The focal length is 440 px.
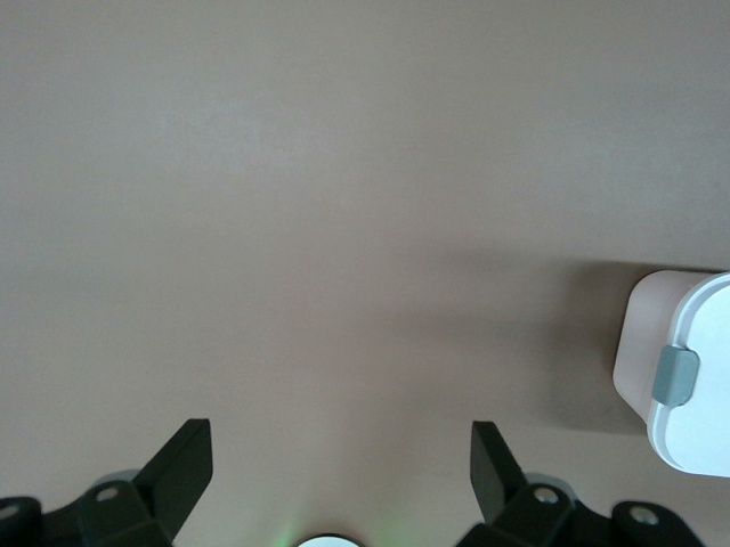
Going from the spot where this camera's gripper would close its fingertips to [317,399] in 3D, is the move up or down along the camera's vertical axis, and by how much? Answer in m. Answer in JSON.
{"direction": "down", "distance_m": 0.117}

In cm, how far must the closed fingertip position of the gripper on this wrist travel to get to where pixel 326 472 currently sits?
57.1

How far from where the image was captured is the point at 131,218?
60.4cm

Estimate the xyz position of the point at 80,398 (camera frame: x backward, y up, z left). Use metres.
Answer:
(-0.660, -0.181, 0.434)

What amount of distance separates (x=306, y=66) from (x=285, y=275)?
10.82 inches

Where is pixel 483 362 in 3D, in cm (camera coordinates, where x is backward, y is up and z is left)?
(-64.1, -12.3, -16.6)

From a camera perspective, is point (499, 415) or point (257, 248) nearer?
point (257, 248)

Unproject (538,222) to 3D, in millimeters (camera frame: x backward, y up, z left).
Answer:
(-599, 76, -232)

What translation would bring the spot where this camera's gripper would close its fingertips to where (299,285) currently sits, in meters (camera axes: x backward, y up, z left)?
(-0.457, 0.052, 0.087)

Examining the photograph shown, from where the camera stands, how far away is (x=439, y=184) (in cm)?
59.1

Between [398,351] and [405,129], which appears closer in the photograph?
[405,129]

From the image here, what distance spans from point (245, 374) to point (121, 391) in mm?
192

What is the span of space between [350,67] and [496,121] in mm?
201

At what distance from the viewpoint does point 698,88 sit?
1.846 feet

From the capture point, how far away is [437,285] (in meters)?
0.62

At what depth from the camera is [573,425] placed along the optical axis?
65.9 cm

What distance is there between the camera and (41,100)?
57.4cm

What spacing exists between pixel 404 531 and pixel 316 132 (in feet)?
2.04

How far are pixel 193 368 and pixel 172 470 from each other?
56.9 cm

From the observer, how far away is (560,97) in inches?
22.32

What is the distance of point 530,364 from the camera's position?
2.100ft

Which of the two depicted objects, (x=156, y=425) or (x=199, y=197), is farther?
(x=156, y=425)

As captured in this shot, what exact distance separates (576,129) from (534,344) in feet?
0.98

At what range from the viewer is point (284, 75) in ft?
1.85

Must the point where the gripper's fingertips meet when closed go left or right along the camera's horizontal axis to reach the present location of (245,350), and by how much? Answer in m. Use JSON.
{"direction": "left", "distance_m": 0.168}
